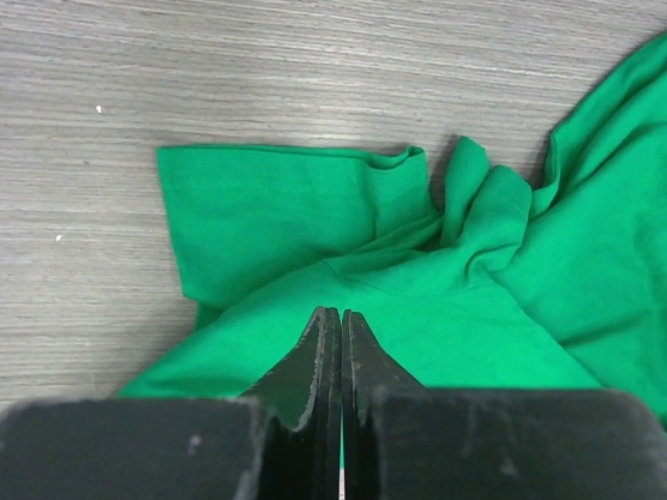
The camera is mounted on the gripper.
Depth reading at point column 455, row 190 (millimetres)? roughly 268 mm
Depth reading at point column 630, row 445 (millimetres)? roughly 31 mm
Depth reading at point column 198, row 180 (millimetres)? roughly 261 mm
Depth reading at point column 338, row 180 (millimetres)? roughly 274 mm
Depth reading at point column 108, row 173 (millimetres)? roughly 256 mm
